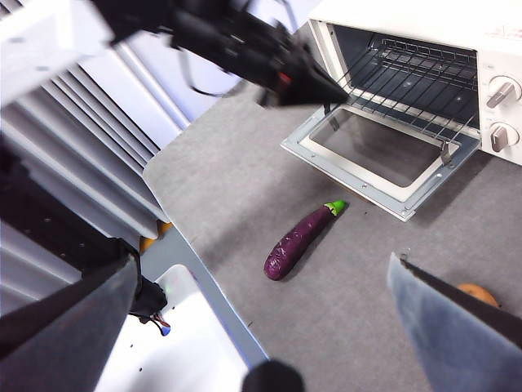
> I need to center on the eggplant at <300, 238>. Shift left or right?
Right
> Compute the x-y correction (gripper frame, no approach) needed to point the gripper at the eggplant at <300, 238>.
Right 5.2 cm, then down 19.3 cm
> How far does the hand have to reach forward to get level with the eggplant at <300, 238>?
About 38.3 cm
